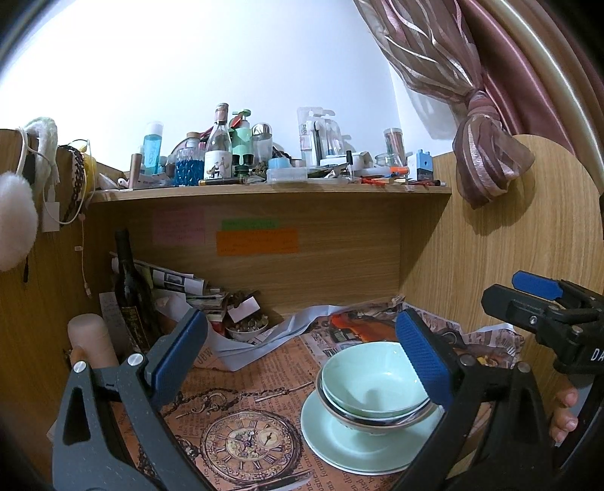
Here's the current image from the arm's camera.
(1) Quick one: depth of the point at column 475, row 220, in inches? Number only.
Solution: 14.7
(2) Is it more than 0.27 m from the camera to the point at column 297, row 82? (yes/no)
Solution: Yes
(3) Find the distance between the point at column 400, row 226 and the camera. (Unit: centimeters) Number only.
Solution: 64.4
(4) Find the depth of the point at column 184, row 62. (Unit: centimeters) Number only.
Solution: 46.1
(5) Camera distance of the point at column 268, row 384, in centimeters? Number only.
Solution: 34.5
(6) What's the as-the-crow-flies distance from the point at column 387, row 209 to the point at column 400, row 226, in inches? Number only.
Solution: 2.7
